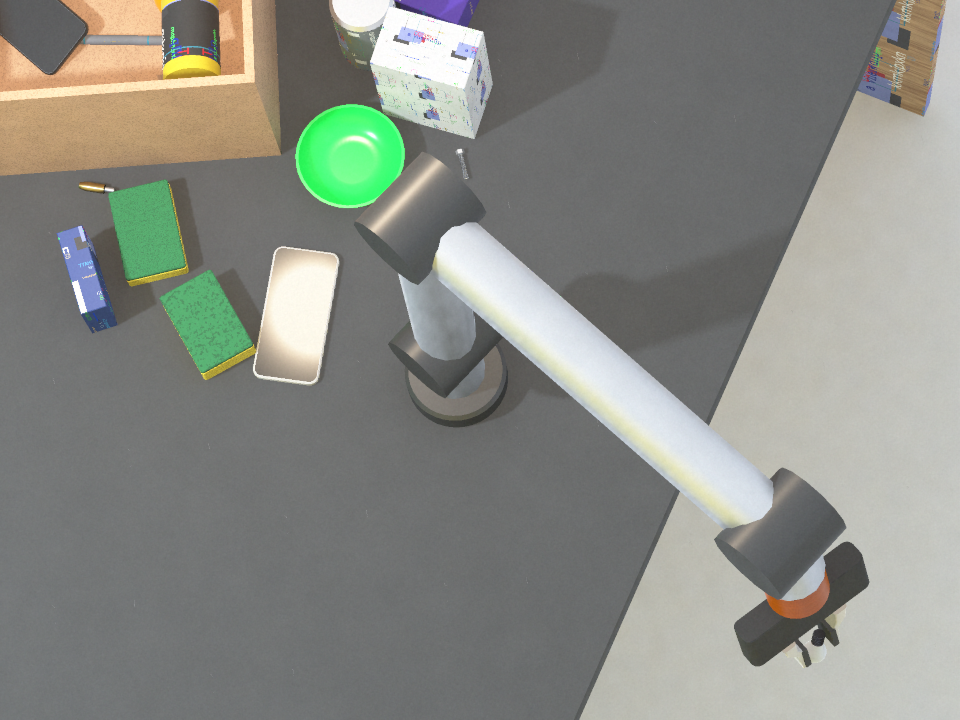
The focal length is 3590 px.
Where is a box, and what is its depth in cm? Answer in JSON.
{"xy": [87, 279], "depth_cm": 362.5}
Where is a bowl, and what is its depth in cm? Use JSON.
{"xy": [349, 155], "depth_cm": 371.2}
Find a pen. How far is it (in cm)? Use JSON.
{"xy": [122, 40], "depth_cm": 375.4}
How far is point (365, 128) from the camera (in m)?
3.715
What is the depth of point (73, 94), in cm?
351.9
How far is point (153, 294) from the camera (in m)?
3.690
